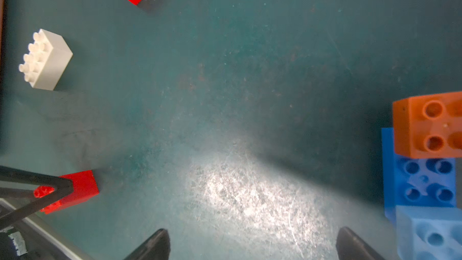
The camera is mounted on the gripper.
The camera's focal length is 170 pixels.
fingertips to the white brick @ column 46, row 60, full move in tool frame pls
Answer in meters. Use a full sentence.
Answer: In the end effector's own frame, reaching the white brick @ column 46, row 60 takes a move of 0.259 meters left, 0.077 meters up and 0.176 meters forward.
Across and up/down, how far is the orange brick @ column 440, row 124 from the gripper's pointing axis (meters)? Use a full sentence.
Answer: To line the gripper up with the orange brick @ column 440, row 124 in its own frame, it should move 0.103 meters right and 0.055 meters up.
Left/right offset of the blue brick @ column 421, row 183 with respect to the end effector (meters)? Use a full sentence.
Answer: Measured left/right from the fingertips, the blue brick @ column 421, row 183 sits 0.112 meters right.
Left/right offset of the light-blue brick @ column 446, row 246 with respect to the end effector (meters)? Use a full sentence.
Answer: Measured left/right from the fingertips, the light-blue brick @ column 446, row 246 sits 0.108 meters right.
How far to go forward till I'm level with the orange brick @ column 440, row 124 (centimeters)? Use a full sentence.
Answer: The approach depth from the fingertips to the orange brick @ column 440, row 124 is about 2.4 centimeters.
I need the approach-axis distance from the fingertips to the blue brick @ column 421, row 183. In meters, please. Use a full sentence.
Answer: The fingertips would come level with the blue brick @ column 421, row 183 after a forward move of 0.026 meters.
